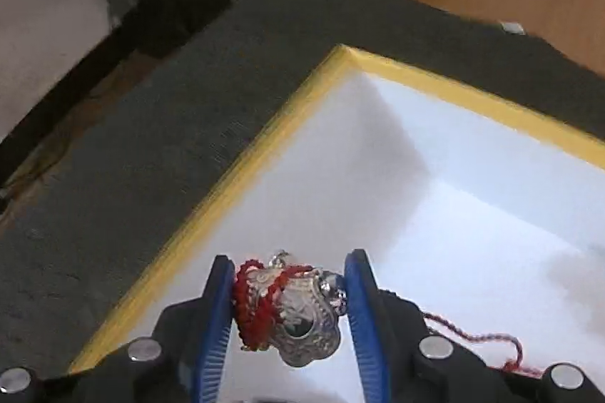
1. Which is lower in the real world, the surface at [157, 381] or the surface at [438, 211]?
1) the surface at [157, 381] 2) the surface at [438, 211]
2
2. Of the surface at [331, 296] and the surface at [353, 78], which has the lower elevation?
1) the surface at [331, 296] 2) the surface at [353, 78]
2
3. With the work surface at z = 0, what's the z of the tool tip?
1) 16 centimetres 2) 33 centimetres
1
